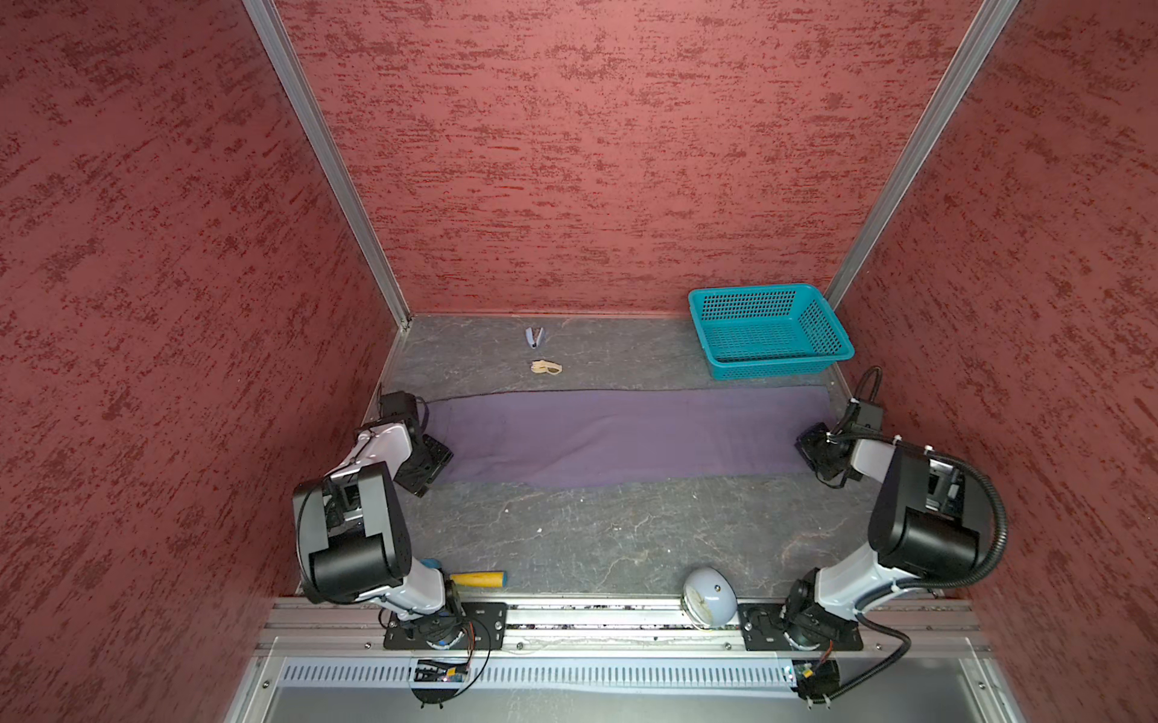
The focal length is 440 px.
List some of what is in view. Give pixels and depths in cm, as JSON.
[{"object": "teal plastic basket", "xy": [768, 329], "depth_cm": 121.4}, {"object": "white dome object", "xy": [707, 593], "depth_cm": 71.6}, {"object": "small blue grey clip", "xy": [532, 335], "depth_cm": 117.1}]
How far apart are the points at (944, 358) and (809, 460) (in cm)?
31.7
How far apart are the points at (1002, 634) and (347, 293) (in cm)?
140.3
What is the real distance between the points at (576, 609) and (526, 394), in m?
0.482
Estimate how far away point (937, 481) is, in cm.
52.1
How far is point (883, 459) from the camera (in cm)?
60.0
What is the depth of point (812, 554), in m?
0.844
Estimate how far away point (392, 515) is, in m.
0.471
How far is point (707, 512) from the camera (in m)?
0.893
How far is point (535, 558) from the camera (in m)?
0.833
